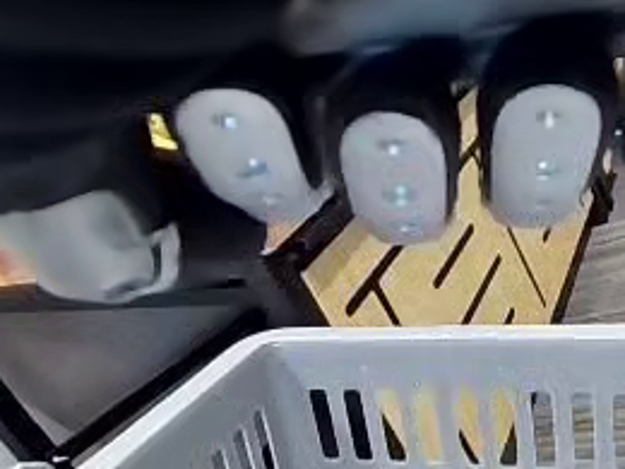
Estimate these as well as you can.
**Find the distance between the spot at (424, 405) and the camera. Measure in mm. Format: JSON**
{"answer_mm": 272}

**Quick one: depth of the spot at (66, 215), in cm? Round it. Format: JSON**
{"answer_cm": 8}

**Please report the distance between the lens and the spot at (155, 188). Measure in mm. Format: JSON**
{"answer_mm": 87}

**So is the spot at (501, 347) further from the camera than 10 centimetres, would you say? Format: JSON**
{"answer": true}

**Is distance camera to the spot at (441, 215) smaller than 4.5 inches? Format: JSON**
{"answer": true}

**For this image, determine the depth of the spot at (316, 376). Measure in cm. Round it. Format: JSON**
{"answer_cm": 29}

